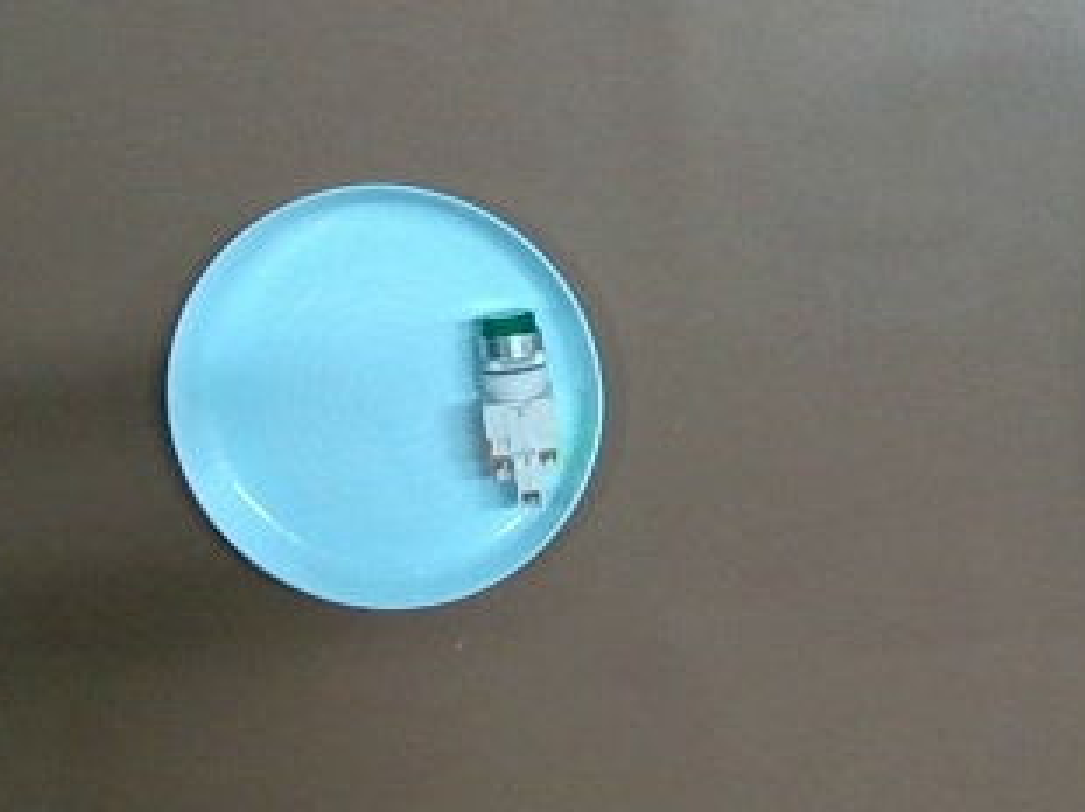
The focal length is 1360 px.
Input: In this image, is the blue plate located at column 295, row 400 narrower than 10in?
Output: Yep
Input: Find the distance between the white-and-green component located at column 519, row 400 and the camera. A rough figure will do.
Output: Approximately 56cm
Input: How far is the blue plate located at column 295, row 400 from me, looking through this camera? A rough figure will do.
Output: Approximately 59cm
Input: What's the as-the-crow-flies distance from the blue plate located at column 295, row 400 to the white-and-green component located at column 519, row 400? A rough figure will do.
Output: Approximately 10cm
